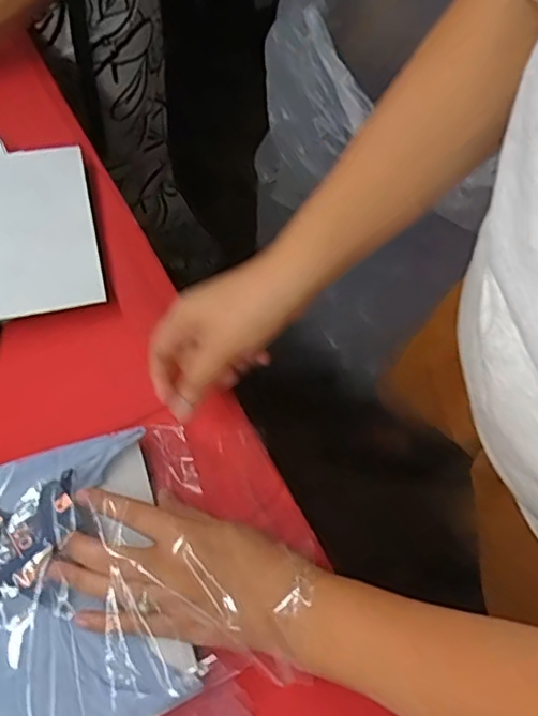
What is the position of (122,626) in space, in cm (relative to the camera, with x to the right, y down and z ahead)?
(-10.0, 17.9, 40.6)

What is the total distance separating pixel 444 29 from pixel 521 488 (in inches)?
11.83

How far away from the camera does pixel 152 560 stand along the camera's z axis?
0.412 meters

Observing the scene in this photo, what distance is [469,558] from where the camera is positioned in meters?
1.307

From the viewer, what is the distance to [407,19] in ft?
3.450

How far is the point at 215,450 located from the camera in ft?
1.688

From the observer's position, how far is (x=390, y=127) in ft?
1.412

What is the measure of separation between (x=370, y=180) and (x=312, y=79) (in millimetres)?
322

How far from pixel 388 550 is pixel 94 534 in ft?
3.269

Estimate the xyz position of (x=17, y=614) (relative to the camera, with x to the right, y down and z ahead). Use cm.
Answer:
(-17.5, 17.7, 41.1)

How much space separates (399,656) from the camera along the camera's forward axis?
0.361m

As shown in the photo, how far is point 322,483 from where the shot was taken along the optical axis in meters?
1.307

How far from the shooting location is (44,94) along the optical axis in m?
0.750

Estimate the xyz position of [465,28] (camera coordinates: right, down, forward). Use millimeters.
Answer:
(118, -205, 409)

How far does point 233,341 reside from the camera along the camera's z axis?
457 mm
